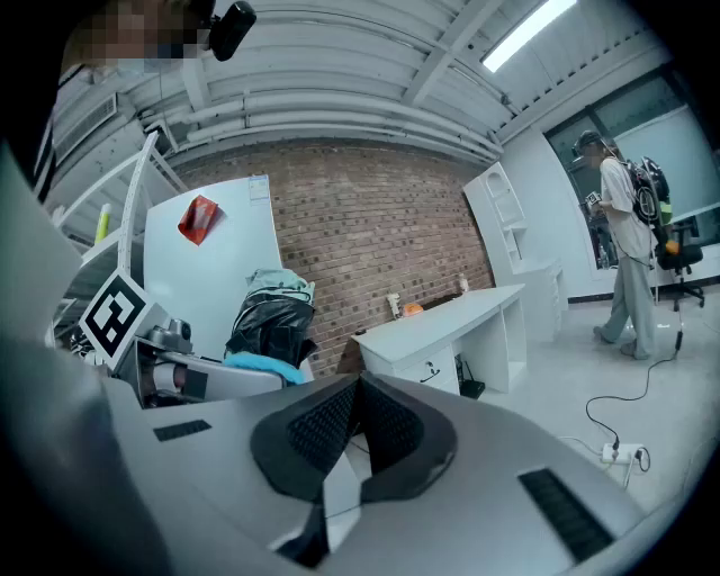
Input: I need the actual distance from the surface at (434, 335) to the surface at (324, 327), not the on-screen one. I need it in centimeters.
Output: about 69.4 centimeters
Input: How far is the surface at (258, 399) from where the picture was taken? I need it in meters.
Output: about 0.060 meters
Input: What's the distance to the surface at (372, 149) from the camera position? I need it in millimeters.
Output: about 1398 millimeters
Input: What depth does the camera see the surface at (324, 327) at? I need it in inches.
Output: about 43.0 inches
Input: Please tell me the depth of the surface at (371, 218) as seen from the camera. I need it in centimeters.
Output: about 129.5 centimeters
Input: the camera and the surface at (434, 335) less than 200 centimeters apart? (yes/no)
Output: yes
